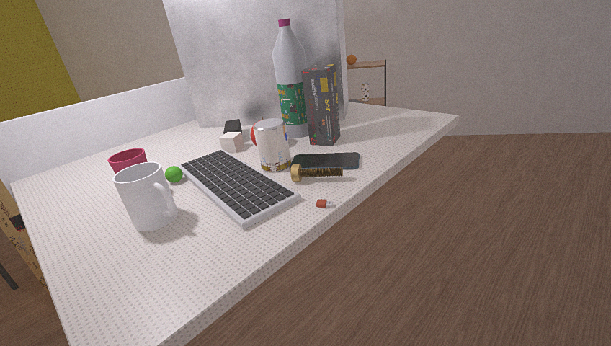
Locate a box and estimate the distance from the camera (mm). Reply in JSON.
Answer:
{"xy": [321, 104], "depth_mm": 781}

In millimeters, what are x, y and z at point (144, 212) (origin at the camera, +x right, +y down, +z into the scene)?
(-290, 71, 562)

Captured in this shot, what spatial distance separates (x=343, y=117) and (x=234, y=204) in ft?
1.734

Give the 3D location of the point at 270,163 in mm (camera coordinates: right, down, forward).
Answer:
(-80, -22, 717)

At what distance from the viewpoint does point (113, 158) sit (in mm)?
664

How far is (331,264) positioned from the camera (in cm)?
166.8

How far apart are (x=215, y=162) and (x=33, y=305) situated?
167.9 centimetres

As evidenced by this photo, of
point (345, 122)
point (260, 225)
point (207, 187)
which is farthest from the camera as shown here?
point (345, 122)

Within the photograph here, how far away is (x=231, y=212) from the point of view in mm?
578

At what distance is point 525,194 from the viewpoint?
201.1 centimetres

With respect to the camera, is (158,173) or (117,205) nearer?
(158,173)

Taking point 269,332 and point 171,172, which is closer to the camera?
point 171,172

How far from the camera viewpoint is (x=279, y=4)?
0.870m

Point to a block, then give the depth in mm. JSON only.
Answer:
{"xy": [232, 142], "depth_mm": 849}

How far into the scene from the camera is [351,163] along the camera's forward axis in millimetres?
708

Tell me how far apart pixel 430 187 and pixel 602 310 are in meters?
1.092

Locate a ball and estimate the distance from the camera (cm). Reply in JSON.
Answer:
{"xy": [174, 174], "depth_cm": 72.3}

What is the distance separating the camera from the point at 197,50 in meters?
0.975

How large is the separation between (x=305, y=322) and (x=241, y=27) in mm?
1198

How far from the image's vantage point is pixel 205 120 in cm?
109.0

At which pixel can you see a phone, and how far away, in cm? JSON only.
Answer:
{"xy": [328, 161], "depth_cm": 73.2}
